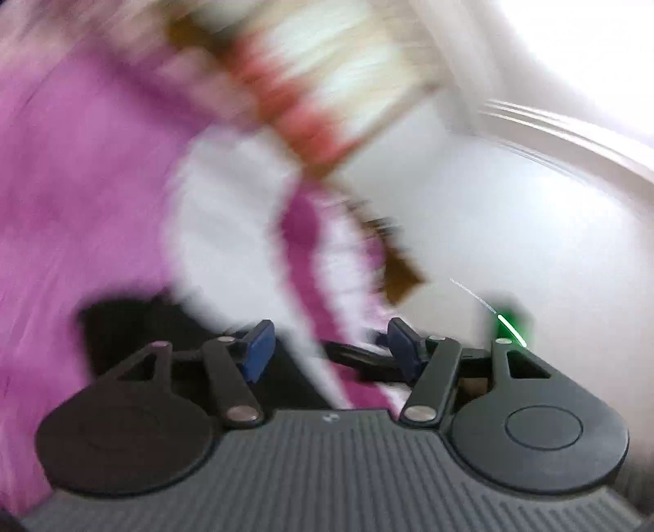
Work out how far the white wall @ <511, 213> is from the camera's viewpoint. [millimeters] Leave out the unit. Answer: 2440
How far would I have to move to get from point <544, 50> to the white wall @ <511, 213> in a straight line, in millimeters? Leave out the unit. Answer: 1541
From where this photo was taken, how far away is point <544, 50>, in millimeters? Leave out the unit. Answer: 1609
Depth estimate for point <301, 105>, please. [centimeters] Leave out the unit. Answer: 256.0
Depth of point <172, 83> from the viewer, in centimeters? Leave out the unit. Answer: 61.2
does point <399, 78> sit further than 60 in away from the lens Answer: yes
